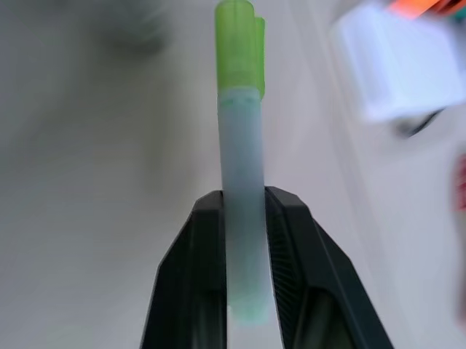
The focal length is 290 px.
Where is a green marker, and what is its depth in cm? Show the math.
Pixel: (240, 152)
Opposite edges: (221, 161), (262, 159)
Size in the image = √((262 - 221)² + (161 - 159)²) = 41 px
True size ≈ 1.4 cm
Depth = focal length × true size / size in the image = 290 × 1.4 / 41 = 9.9 cm
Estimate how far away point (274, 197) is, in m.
0.09
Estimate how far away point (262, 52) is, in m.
0.10
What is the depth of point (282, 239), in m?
0.07
